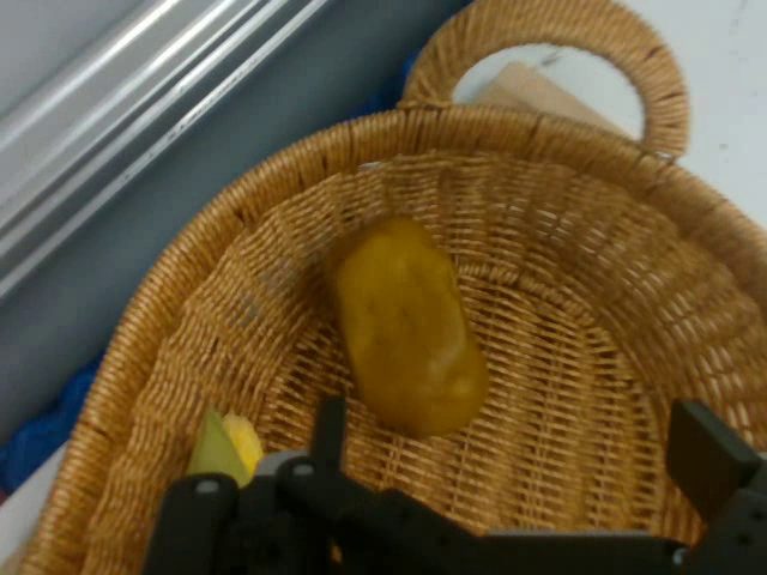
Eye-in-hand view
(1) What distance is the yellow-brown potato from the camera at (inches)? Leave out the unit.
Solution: 10.5
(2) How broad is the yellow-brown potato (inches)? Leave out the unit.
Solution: 1.8
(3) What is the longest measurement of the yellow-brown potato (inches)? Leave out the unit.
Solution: 3.3
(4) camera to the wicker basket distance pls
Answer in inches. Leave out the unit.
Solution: 11.8
